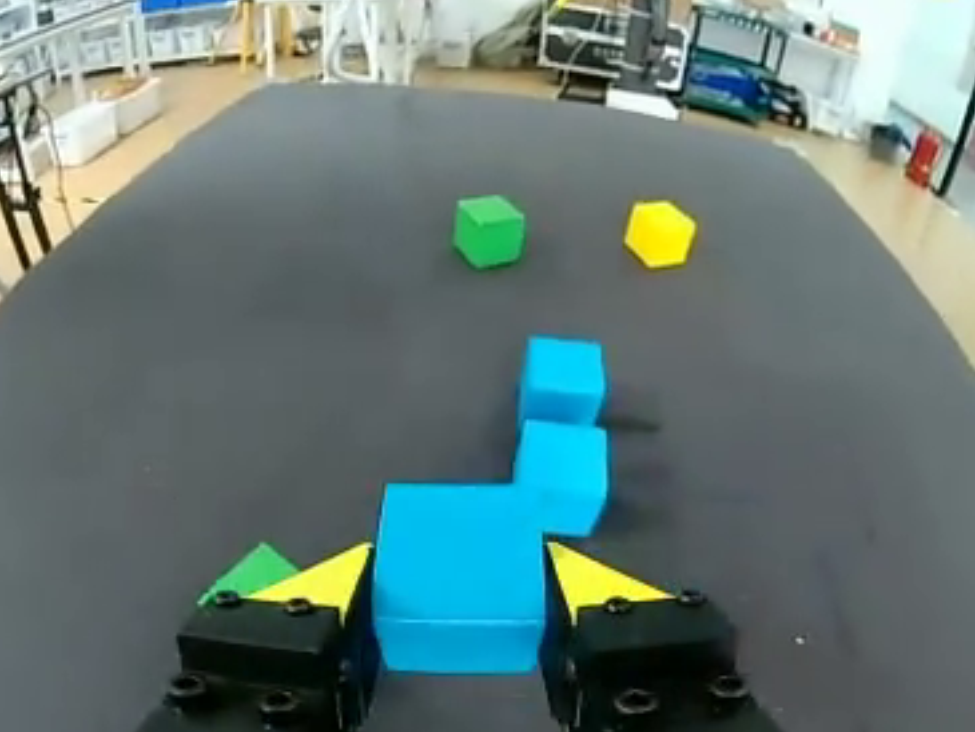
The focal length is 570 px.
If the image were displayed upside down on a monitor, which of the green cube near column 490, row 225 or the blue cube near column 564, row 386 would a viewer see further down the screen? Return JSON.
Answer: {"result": "the green cube"}
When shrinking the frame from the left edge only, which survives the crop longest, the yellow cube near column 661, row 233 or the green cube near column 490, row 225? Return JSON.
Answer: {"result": "the yellow cube"}
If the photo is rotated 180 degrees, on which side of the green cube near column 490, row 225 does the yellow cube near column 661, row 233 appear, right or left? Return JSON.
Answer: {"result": "left"}
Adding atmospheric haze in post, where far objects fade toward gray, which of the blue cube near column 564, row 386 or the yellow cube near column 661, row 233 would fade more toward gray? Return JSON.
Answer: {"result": "the yellow cube"}
